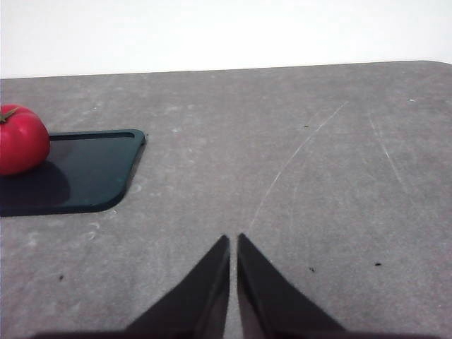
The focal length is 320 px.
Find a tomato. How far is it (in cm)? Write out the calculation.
Position in the image: (24, 134)
Edge pixels: (25, 107), (25, 170)
Size in pixels = 170 − 107 = 63 px
Real size ≈ 7.0 cm
Depth = focal length × real size ÷ size in pixels = 320 × 7.0 ÷ 63 = 35.6 cm
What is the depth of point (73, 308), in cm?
22.8
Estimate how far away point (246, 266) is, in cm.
9.5
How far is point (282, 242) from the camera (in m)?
0.274
